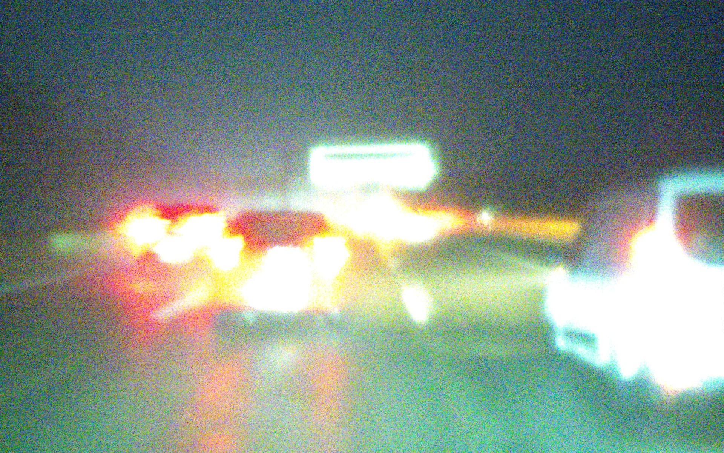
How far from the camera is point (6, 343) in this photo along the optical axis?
14638mm

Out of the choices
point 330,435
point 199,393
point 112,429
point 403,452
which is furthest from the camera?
point 199,393

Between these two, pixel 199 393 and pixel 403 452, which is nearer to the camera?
pixel 403 452

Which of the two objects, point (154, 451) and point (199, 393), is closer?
point (154, 451)

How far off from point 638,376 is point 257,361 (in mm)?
5822

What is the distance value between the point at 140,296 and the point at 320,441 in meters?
19.1

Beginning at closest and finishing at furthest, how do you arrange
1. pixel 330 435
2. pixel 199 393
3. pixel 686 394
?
pixel 686 394 < pixel 330 435 < pixel 199 393

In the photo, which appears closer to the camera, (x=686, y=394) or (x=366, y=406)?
(x=686, y=394)

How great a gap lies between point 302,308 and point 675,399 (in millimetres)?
6824

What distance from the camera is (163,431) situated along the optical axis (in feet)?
29.6

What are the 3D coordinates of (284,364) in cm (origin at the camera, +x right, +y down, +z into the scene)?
(-81, 154, 1404)

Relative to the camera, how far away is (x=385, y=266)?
560 inches

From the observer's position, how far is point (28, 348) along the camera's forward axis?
14.0m

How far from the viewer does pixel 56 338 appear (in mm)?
15129

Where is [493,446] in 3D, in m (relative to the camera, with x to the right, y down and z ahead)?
(0.87, 1.45, 8.40)

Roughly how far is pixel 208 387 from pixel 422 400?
6.36 ft

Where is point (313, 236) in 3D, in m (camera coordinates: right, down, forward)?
(-0.51, 0.16, 14.40)

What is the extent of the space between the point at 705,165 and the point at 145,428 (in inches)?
166

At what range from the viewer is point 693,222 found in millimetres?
7906

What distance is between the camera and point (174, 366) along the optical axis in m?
12.6

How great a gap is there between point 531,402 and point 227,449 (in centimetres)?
322

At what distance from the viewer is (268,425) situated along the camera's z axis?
30.2 ft

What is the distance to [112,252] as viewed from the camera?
2719 cm
